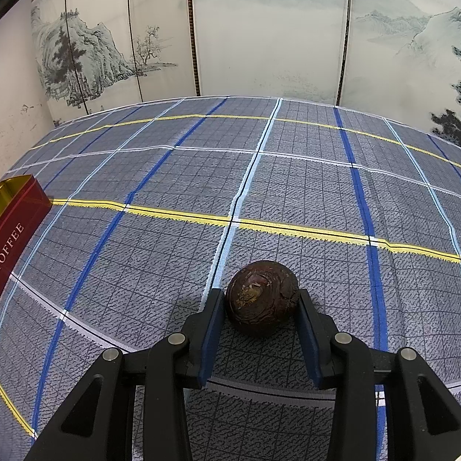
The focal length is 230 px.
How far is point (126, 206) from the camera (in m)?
0.180
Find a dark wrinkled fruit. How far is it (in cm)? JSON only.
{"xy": [262, 293], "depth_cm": 10.2}
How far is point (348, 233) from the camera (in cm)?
15.9
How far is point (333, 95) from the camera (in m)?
0.599
